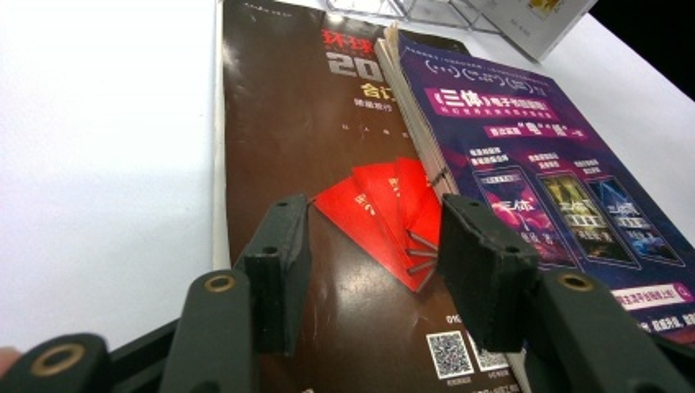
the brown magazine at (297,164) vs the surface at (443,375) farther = The brown magazine at (297,164)
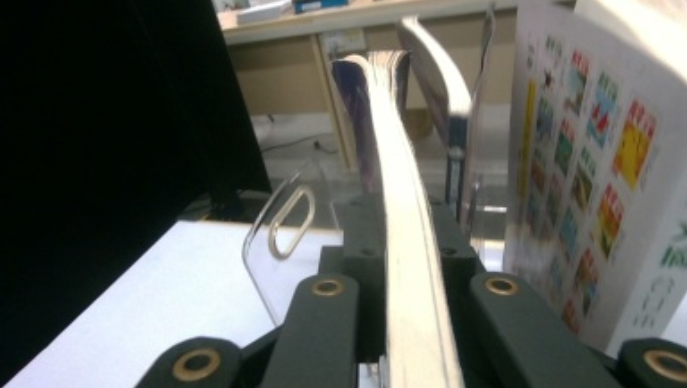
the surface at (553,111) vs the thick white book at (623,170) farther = The surface at (553,111)
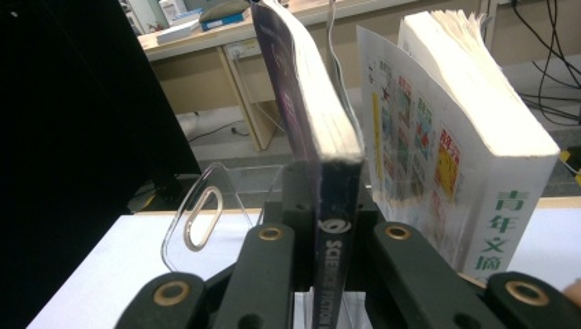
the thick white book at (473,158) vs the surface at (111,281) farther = The surface at (111,281)
